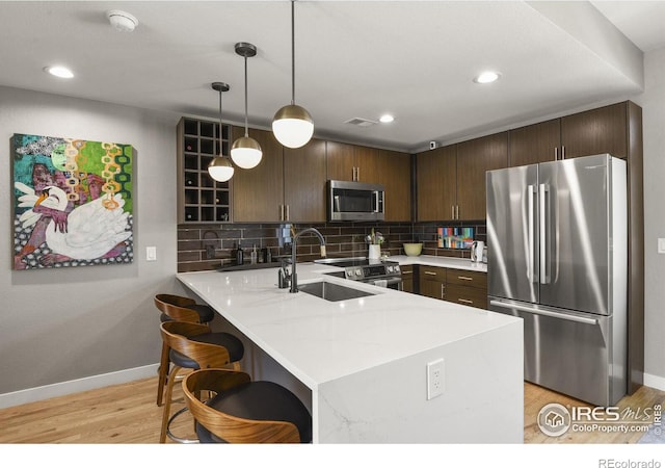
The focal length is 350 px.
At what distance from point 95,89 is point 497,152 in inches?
139

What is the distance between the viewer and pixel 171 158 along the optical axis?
3.15 metres

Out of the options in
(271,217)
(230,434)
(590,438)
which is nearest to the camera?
(230,434)

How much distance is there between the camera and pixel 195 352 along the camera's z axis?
1.56 m

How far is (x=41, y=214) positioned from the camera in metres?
2.59

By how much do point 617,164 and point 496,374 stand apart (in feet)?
6.51

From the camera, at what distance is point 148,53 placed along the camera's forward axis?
2.05 meters

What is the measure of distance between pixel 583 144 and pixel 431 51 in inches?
66.1

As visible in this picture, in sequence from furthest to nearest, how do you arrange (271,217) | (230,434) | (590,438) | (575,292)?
(271,217) → (575,292) → (590,438) → (230,434)

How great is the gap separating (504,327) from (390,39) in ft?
5.13

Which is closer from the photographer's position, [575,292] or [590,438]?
[590,438]

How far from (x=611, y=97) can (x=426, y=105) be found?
1422mm

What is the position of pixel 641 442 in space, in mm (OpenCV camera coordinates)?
(1790, 1207, 2051)

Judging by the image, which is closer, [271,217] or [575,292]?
[575,292]

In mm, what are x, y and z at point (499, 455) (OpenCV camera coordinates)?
(476, 630, 1011)

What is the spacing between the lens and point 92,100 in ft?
9.20

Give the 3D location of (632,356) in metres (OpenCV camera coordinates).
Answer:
(2.20, 0.90, 2.60)

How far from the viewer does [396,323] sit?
149cm

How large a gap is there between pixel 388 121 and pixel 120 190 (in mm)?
2455

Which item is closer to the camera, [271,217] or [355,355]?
[355,355]

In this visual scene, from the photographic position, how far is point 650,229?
2.72m

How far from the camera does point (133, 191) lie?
2971mm

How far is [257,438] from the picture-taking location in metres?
1.02
